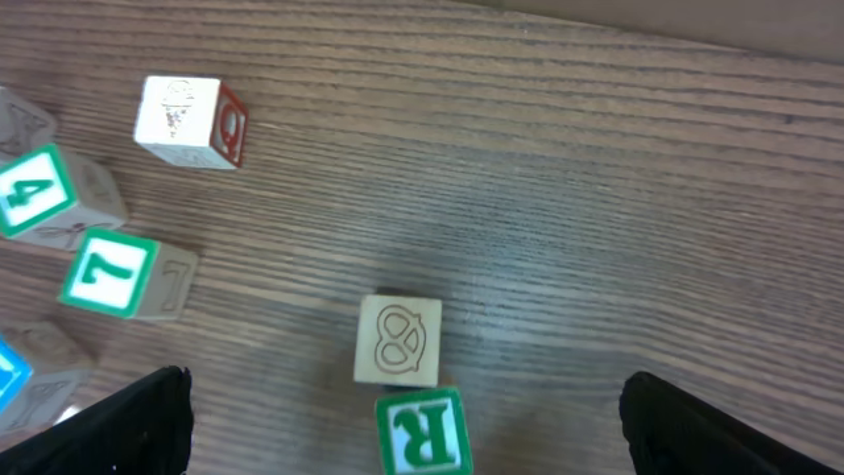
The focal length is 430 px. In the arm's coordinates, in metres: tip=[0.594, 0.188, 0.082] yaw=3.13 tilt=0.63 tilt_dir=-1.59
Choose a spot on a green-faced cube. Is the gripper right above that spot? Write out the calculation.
Green-faced cube: at (423, 436)
Where the gripper would land: (417, 368)
Gap right in the picture ≈ 0.002 m
Gap up in the picture ≈ -0.021 m
Picture right, in the arm's axes = (cos(yaw), sin(yaw)) = (cos(3.13), sin(3.13)) = (-1.000, 0.012)
Picture up, in the arm's axes = (-sin(yaw), cos(yaw)) = (-0.012, -1.000)
Move = gap right × picture right + gap up × picture up = 0.002 × (-1.000, 0.012) + (-0.021) × (-0.012, -1.000) = (-0.002, 0.021) m
New position = tip + move = (0.594, 0.188) + (-0.002, 0.021) = (0.592, 0.209) m
Length of the move = √((-0.002)² + 0.021²) = 0.021 m
Lined up (within 0.02 m)? 0.021 ≥ 0.02, so no
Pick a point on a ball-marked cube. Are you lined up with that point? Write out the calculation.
Ball-marked cube: at (191, 123)
Where the gripper would land: (417, 368)
Gap right in the picture ≈ -0.090 m
Gap up in the picture ≈ 0.092 m
Picture right, in the arm's axes = (cos(yaw), sin(yaw)) = (cos(3.13), sin(3.13)) = (-1.000, 0.012)
Picture up, in the arm's axes = (-sin(yaw), cos(yaw)) = (-0.012, -1.000)
Move = gap right × picture right + gap up × picture up = -0.090 × (-1.000, 0.012) + 0.092 × (-0.012, -1.000) = (0.089, -0.093) m
New position = tip + move = (0.594, 0.188) + (0.089, -0.093) = (0.683, 0.095) m
Length of the move = √(0.089² + (-0.093)²) = 0.129 m
Lined up (within 0.02 m)? 0.129 ≥ 0.02, so no
